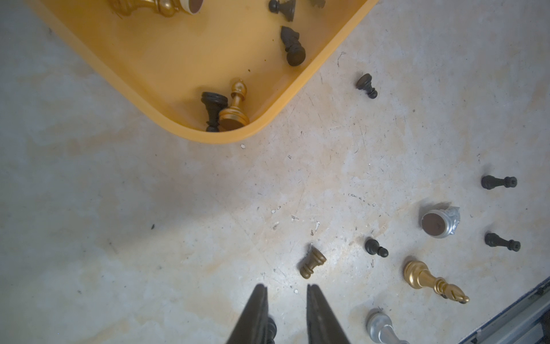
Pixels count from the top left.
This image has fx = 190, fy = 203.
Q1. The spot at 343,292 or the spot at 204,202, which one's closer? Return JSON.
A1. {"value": "spot at 204,202"}

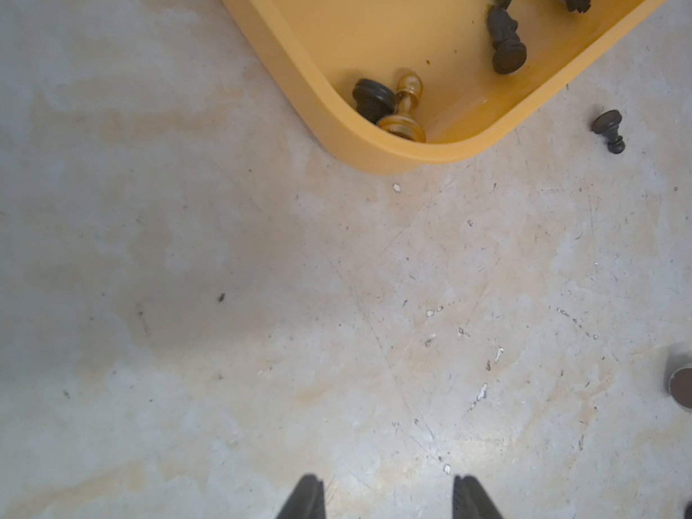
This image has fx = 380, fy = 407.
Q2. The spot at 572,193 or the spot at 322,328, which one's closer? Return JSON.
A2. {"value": "spot at 322,328"}

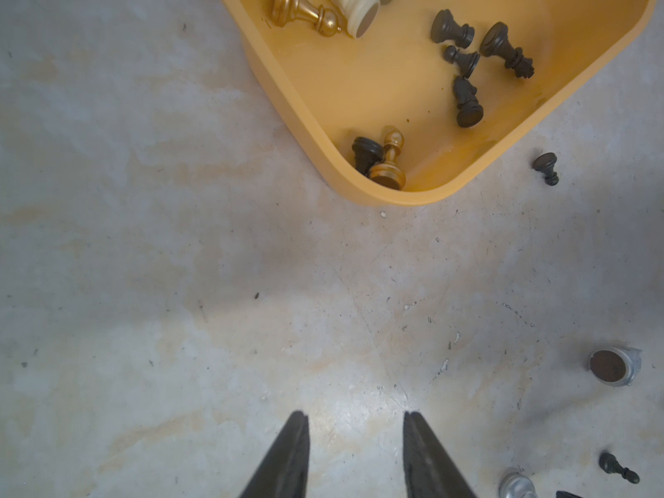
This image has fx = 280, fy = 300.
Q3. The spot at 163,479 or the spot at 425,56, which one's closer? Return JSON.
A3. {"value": "spot at 163,479"}

